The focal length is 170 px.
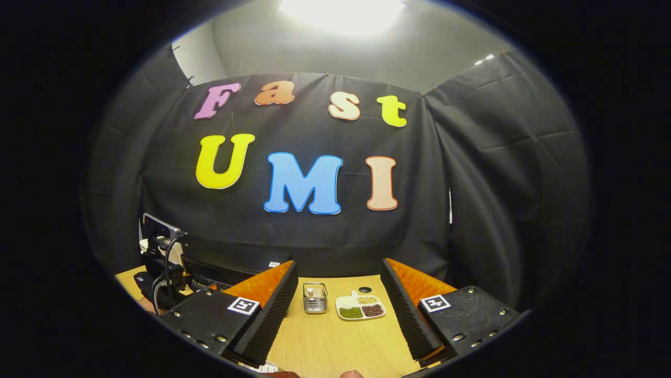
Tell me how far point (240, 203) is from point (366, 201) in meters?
0.563

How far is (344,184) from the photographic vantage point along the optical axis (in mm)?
746

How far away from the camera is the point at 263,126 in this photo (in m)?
0.712

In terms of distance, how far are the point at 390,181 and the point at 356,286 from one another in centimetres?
56.5

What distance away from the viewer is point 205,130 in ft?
2.107

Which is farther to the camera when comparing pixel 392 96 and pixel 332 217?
pixel 392 96

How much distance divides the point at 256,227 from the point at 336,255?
377mm

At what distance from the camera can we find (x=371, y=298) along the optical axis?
0.468 metres

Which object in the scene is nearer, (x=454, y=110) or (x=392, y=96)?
(x=454, y=110)

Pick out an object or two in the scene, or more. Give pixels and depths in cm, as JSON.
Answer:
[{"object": "oven", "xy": [225, 265], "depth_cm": 34.1}]

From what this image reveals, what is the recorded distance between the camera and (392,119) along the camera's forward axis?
85.1 centimetres

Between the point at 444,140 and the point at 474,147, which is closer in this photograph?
the point at 474,147

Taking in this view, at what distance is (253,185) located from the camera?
0.673 metres

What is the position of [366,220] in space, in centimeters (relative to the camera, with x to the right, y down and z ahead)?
(13.2, 14.1, 74.1)

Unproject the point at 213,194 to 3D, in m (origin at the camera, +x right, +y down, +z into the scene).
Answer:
(-0.573, 0.010, 0.628)

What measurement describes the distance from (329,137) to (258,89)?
58.6 cm

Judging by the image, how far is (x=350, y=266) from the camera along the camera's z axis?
69.8 centimetres

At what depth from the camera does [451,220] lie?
741 millimetres
